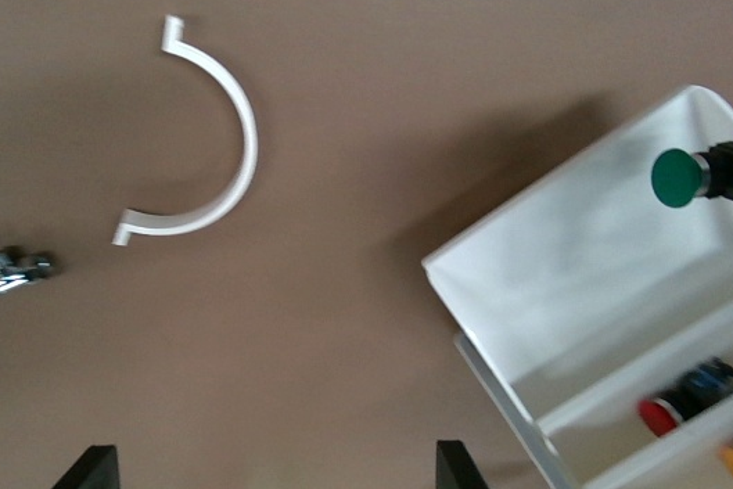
Input: sideways + vertical offset from gripper axis to the open drawer near (560, 287)
In centimetres, please. Tell me briefly.
Output: Approximately 22.9 centimetres to the right and 0.2 centimetres up.
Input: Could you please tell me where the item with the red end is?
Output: It is inside the white container on the right.
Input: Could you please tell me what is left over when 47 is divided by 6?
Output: A remainder of 5.
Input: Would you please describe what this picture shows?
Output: The picture shows a plain brown surface with a curved white piece on it, a white compartmented container holding a few items at the right, and two dark gripper fingertips at the bottom edge.
Input: What's the approach-axis offset to the open drawer near (560, 287) from the fingertips in centimetres? Tell me briefly.
Output: Around 31.5 centimetres to go.
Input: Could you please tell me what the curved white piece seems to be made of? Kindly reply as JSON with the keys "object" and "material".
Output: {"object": "curved white piece", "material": "plastic"}
